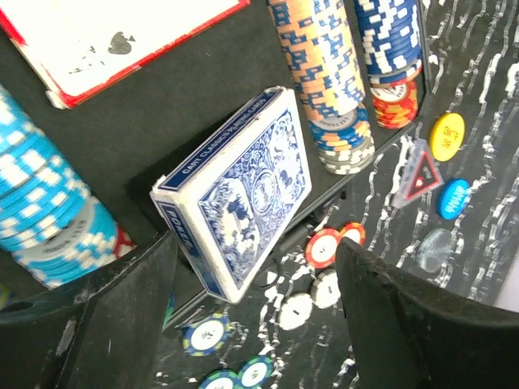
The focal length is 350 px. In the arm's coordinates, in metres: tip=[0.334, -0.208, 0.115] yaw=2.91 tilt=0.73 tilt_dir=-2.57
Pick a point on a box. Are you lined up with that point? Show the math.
Box: at (228, 198)
Spot straight below the gripper: (243, 231)
Offset right in the picture ≈ -0.008 m
Offset up in the picture ≈ 0.018 m
Picture right, in the arm's axes = (cos(yaw), sin(yaw)) = (cos(2.91), sin(2.91)) = (-0.973, 0.230)
Picture up, in the arm's axes = (-sin(yaw), cos(yaw)) = (-0.230, -0.973)
Move = offset right * picture right + offset up * picture up = -0.008 * (-0.973, 0.230) + 0.018 * (-0.230, -0.973) = (0.004, -0.019) m
Target = tip + move = (0.334, -0.208) + (0.004, -0.019) = (0.338, -0.227) m
Length of the move = sqrt(0.004^2 + (-0.019)^2) = 0.019 m
Lined up (within 0.02 m)? 0.019 < 0.02, so yes
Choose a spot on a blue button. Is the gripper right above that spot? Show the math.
Blue button: at (455, 194)
Spot straight below the gripper: (243, 231)
Offset right in the picture ≈ 0.332 m
Offset up in the picture ≈ -0.074 m, after correcting for the viewing angle (in raw pixels, the point is above the landing spot)
Picture right, in the arm's axes = (cos(yaw), sin(yaw)) = (cos(2.91), sin(2.91)) = (-0.973, 0.230)
Picture up, in the arm's axes = (-sin(yaw), cos(yaw)) = (-0.230, -0.973)
Move = offset right * picture right + offset up * picture up = 0.332 * (-0.973, 0.230) + (-0.074) * (-0.230, -0.973) = (-0.306, 0.148) m
Target = tip + move = (0.334, -0.208) + (-0.306, 0.148) = (0.028, -0.060) m
Length of the move = sqrt((-0.306)^2 + 0.148^2) = 0.340 m
Lined up (within 0.02 m)? 0.340 >= 0.02, so no
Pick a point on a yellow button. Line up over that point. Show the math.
Yellow button: at (450, 126)
Spot straight below the gripper: (243, 231)
Offset right in the picture ≈ 0.292 m
Offset up in the picture ≈ 0.009 m
Picture right, in the arm's axes = (cos(yaw), sin(yaw)) = (cos(2.91), sin(2.91)) = (-0.973, 0.230)
Picture up, in the arm's axes = (-sin(yaw), cos(yaw)) = (-0.230, -0.973)
Move = offset right * picture right + offset up * picture up = 0.292 * (-0.973, 0.230) + 0.009 * (-0.230, -0.973) = (-0.286, 0.058) m
Target = tip + move = (0.334, -0.208) + (-0.286, 0.058) = (0.048, -0.150) m
Length of the move = sqrt((-0.286)^2 + 0.058^2) = 0.292 m
Already lined up (within 0.02 m)? 0.292 >= 0.02, so no
